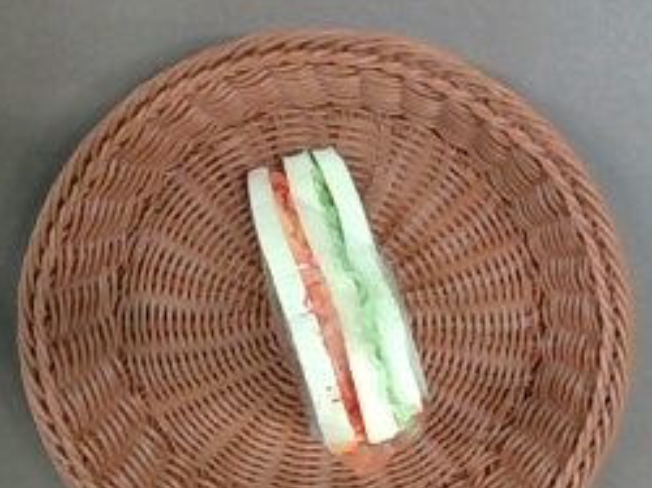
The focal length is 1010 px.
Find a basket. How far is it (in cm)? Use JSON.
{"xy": [157, 442], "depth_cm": 53.5}
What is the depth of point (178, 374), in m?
0.531
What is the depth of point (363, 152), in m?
0.506
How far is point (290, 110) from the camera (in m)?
0.503
